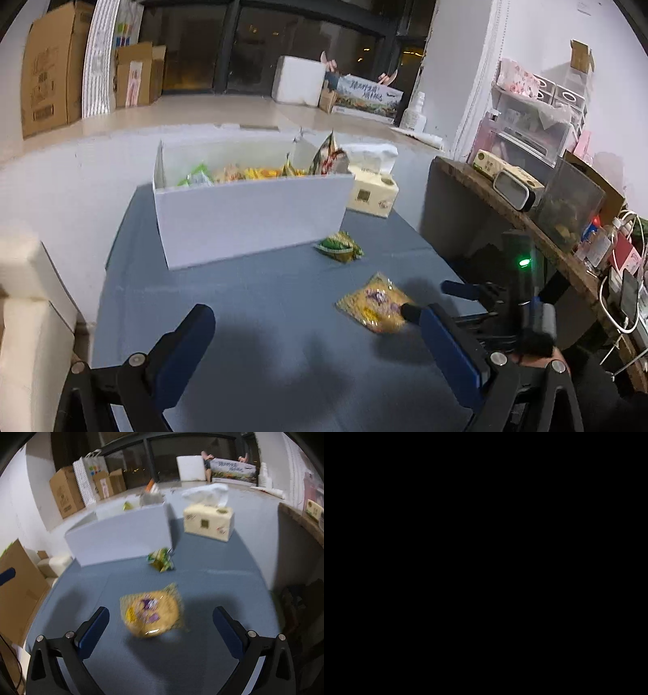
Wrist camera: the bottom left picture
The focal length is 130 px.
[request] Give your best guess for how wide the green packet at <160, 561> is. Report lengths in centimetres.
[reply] 4.4
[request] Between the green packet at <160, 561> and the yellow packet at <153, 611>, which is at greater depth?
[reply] green packet
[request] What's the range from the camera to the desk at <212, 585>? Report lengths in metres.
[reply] 0.205
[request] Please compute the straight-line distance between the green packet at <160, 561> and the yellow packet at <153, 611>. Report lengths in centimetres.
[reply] 9.8
